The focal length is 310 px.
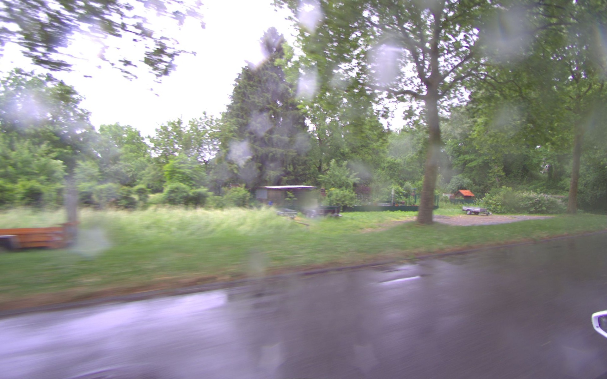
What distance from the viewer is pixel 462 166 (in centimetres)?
6709

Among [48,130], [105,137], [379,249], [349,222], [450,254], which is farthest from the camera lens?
[105,137]

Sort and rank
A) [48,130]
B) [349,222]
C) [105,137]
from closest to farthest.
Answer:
[349,222]
[48,130]
[105,137]

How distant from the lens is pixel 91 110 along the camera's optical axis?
4517cm

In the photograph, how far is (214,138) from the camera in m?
36.0

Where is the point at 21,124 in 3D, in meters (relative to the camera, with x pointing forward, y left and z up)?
(37.73, 34.45, 7.79)

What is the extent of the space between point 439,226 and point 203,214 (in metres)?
11.6

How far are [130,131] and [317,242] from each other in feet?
207

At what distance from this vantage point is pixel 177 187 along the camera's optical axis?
23.8 meters

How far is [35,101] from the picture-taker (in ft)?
127

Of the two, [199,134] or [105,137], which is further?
[105,137]

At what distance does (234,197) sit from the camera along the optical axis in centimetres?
2677

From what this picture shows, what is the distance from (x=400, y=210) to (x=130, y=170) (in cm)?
4005

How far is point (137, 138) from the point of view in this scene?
60587 millimetres

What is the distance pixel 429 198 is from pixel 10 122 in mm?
48892

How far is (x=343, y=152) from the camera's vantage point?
43.1 meters

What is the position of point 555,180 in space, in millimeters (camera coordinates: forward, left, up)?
(50689, -40675, 1707)

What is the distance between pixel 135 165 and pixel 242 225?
42086 millimetres

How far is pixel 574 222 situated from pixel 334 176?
23.0 m

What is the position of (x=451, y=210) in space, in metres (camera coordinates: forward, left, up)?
(32.79, -15.36, -1.91)

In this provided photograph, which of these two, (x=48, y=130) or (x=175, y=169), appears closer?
(x=175, y=169)

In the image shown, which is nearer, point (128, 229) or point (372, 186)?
point (128, 229)

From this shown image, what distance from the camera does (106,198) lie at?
2226 centimetres
